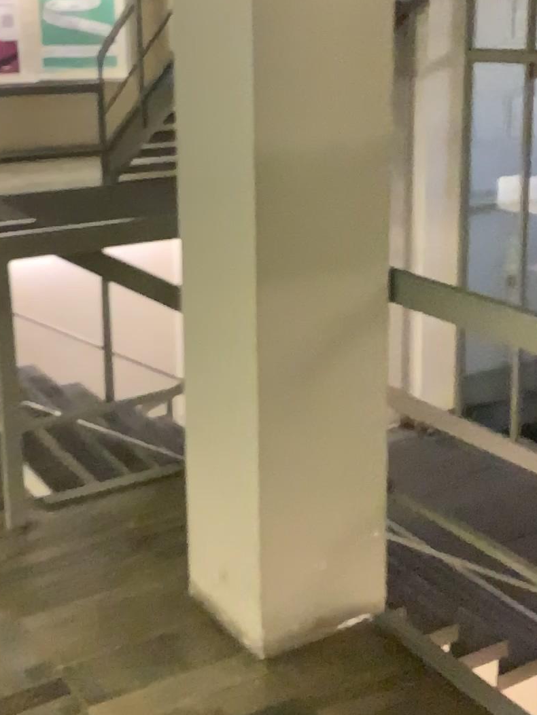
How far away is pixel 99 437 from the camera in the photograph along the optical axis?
394cm

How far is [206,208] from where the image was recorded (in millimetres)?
2534

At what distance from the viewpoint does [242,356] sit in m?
2.51

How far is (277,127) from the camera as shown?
2.31m

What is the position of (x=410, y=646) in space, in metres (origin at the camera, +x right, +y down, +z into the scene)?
(0.34, 0.69, 2.68)

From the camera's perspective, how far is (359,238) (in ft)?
8.26

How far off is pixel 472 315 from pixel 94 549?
138cm

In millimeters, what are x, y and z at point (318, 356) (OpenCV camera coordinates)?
(117, -4, 2536)

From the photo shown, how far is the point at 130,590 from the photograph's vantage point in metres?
2.96

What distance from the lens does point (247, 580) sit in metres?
2.70

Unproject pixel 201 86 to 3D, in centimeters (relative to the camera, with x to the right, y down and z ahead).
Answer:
(-15, -63, 247)

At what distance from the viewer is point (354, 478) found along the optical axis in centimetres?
270

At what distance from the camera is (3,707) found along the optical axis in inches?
97.9
